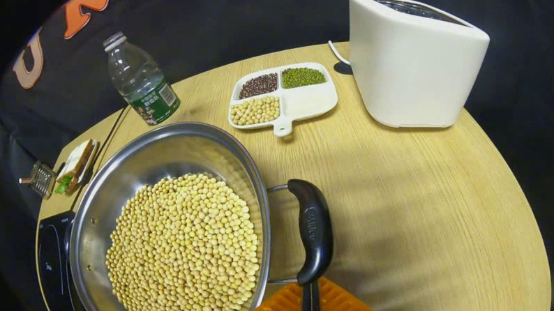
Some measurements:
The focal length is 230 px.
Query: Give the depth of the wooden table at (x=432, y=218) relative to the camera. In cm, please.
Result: Looks like 17 centimeters.
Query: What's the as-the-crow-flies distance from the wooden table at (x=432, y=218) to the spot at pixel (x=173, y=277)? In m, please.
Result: roughly 0.27 meters
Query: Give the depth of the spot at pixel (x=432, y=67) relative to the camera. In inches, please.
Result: I'd estimate 7 inches.
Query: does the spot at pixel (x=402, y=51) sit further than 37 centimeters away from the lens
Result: Nope.
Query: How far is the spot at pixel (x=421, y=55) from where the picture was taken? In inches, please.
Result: 6 inches or so.
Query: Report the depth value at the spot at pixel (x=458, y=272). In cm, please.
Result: The depth is 13 centimeters.
